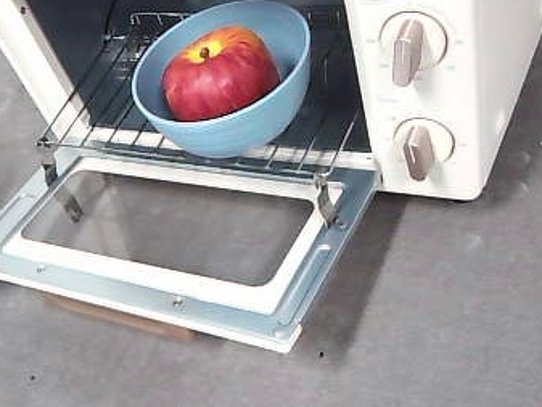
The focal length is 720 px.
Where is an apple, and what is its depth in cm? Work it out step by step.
Pixel: (222, 71)
Edge pixels: (165, 100), (268, 49)
Apparent size = √((268 − 165)² + (100 − 49)²) = 115 px
True size ≈ 7.2 cm
Distance from the camera = focal length × true size ÷ apparent size = 720 × 7.2 ÷ 115 = 45.1 cm
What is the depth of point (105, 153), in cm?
61.6
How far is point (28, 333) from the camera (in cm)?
57.8
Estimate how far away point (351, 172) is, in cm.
50.8
